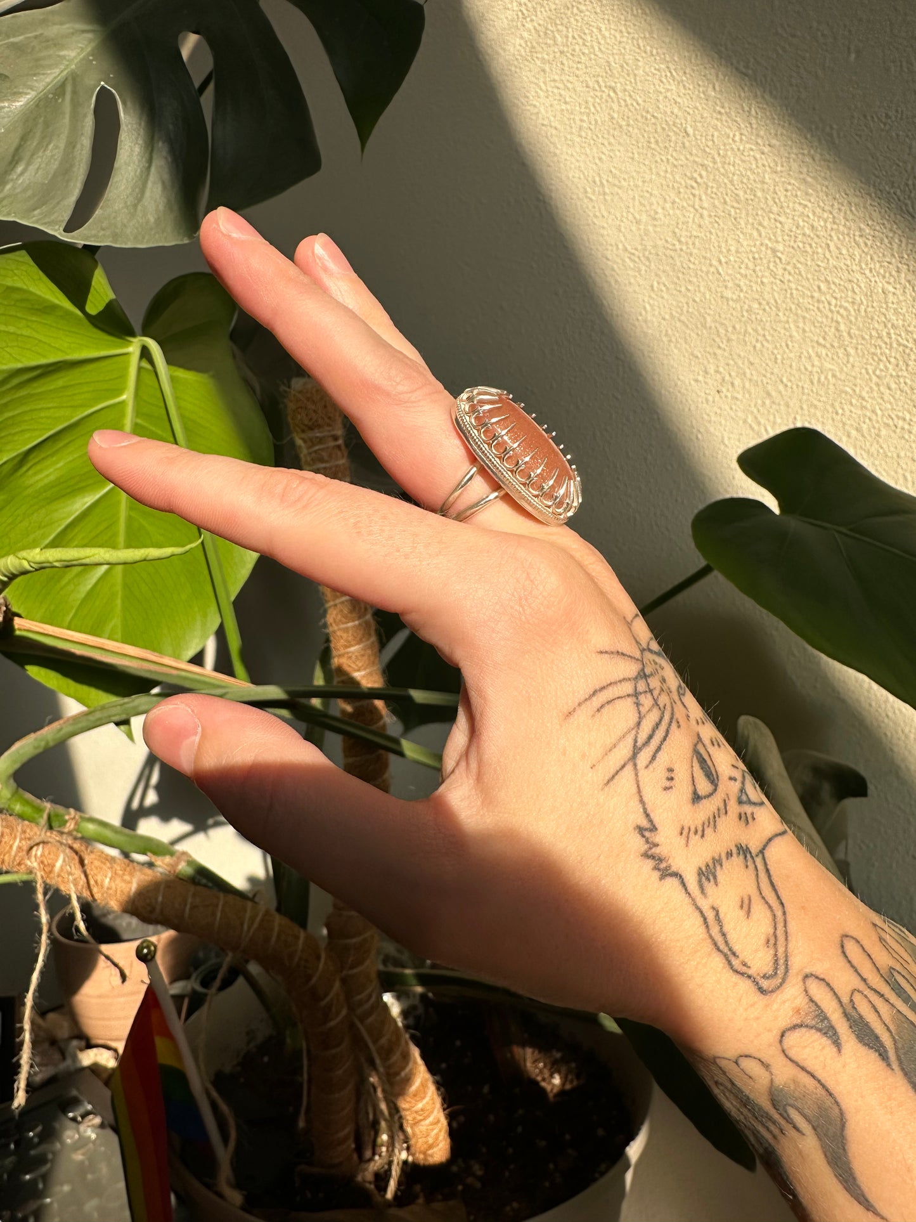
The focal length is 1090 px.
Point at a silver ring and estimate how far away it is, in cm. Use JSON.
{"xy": [513, 458], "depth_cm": 20.7}
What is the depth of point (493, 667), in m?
0.18
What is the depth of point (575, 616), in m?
0.19
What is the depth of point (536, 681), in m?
0.18
